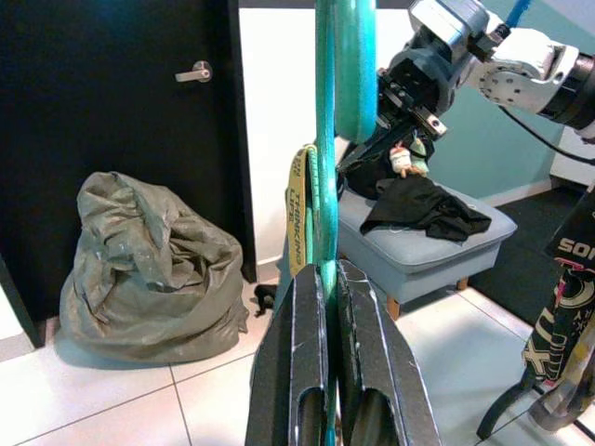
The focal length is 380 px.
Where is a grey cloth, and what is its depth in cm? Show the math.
Location: (152, 290)
Edge pixels: (74, 258), (242, 287)
Size in pixels = sqrt((242 - 74)^2 + (287 - 258)^2) = 170 px
Real size ≈ 47.6 cm
Distance = focal length * real size / size in pixels = 380 * 47.6 / 170 = 106.4 cm
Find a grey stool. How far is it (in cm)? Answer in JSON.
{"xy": [410, 264], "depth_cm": 114.8}
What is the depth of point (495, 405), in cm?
92.7
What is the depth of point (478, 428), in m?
0.984
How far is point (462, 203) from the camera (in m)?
1.247
